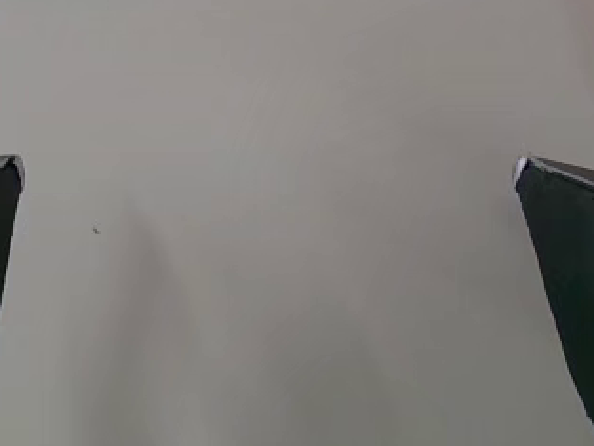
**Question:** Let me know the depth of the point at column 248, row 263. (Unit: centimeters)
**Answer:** Around 13.8cm.

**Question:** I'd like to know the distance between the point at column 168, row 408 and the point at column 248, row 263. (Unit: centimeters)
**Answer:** Around 2.9cm.

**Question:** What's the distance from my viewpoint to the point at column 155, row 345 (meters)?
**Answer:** Around 0.136m.

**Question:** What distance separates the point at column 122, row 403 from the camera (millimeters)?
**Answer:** Around 134mm.

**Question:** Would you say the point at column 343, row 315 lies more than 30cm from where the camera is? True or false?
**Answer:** False.

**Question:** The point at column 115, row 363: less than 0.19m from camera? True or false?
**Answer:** True.

